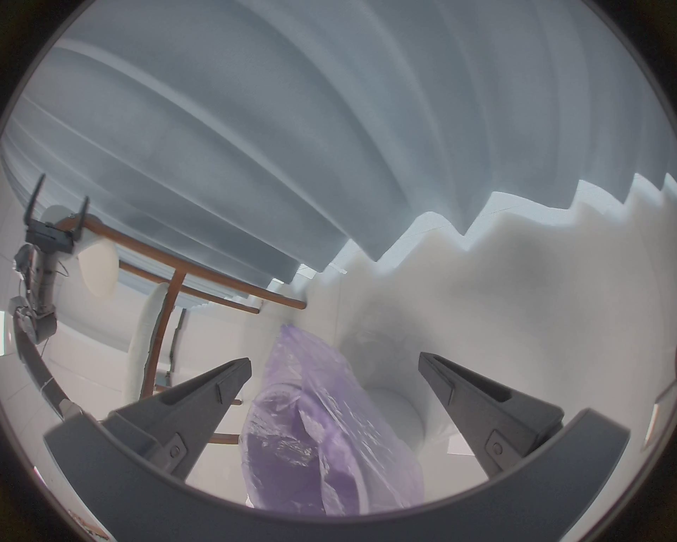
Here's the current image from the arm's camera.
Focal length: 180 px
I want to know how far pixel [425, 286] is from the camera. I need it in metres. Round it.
0.37 metres

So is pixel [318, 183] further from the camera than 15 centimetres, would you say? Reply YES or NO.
YES

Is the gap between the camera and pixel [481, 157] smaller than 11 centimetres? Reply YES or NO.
NO

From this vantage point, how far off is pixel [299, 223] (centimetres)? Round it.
44 centimetres

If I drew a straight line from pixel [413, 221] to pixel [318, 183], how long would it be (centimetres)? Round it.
26 centimetres

